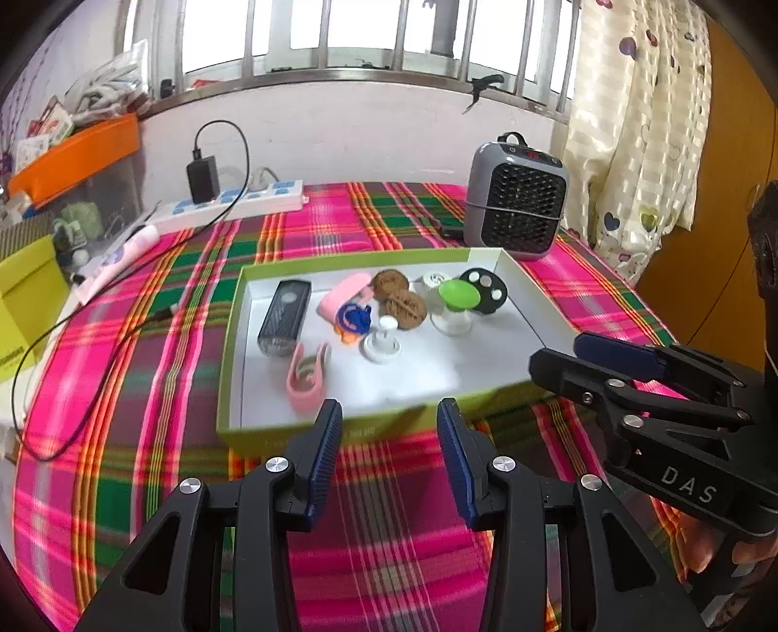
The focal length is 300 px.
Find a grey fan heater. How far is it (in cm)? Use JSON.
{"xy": [516, 203], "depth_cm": 27.0}
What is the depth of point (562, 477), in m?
0.149
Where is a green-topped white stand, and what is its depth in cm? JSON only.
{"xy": [457, 303], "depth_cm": 21.3}
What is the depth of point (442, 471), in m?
0.153
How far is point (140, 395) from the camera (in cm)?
16.1
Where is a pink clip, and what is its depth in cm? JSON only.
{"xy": [305, 377], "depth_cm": 17.2}
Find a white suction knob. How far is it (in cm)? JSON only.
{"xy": [383, 340], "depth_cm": 19.8}
